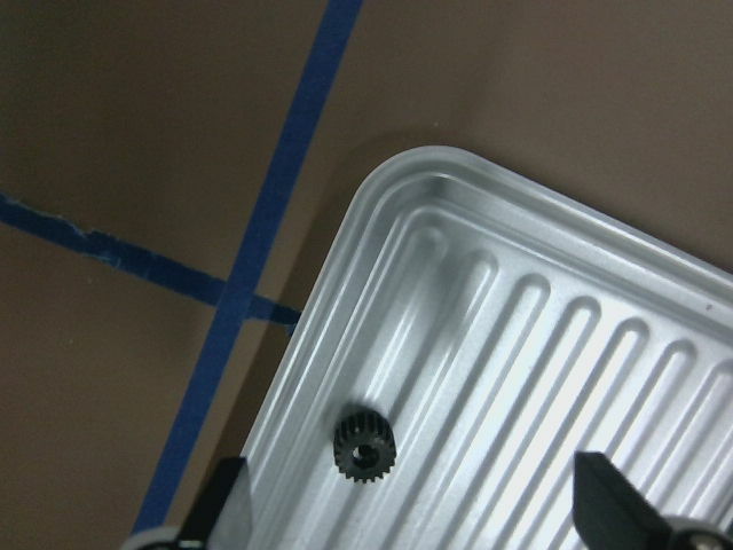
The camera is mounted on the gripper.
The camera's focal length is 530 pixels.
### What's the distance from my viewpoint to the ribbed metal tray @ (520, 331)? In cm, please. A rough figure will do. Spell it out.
Eighteen centimetres.

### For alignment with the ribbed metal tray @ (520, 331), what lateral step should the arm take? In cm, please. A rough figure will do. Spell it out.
Four centimetres right.

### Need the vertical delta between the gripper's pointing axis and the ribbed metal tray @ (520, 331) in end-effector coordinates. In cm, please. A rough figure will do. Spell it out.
Four centimetres up.

